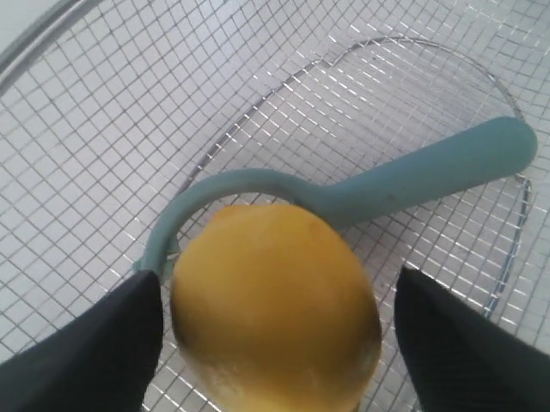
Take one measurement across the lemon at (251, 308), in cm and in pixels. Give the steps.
Physical span: about 5.0 cm
Edge pixels: (172, 308), (376, 308)
Span in pixels = 376 - 172 = 204 px
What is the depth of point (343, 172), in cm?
18.2
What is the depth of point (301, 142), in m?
0.188
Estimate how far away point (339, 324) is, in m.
0.094
